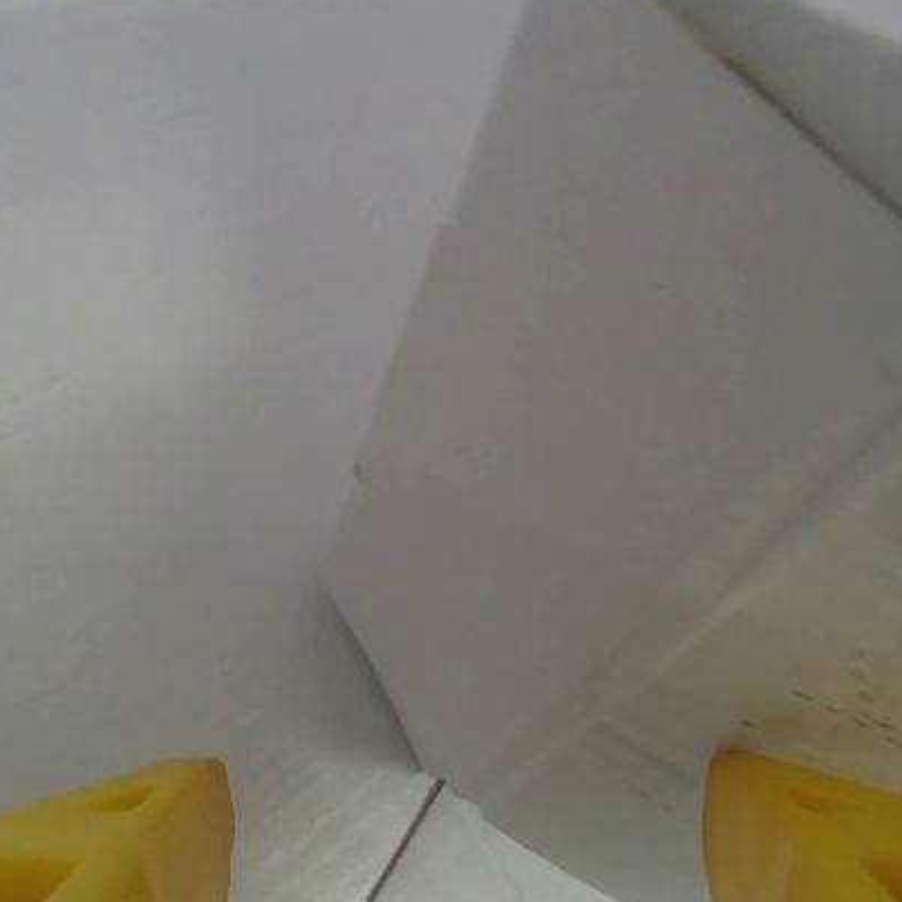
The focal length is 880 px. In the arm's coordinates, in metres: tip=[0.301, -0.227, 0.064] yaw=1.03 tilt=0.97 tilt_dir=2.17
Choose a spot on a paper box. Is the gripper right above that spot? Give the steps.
Paper box: pixel (668, 455)
Spot straight below the gripper: (290, 813)
Gap right in the image ≈ 0.001 m
Gap up in the image ≈ 0.027 m
Image right, in the arm's axes = (cos(yaw), sin(yaw)) = (cos(1.03), sin(1.03)) = (0.515, 0.857)
Image up, in the arm's axes = (-sin(yaw), cos(yaw)) = (-0.857, 0.515)
Move = gap right × image right + gap up × image up = 0.001 × (0.515, 0.857) + 0.027 × (-0.857, 0.515) = (-0.023, 0.015) m
Goal = tip + move = (0.301, -0.227) + (-0.023, 0.015) = (0.278, -0.212) m
Length of the move = √((-0.023)² + 0.015²) = 0.027 m
Lined up (within 0.02 m)? 0.027 ≥ 0.02, so no
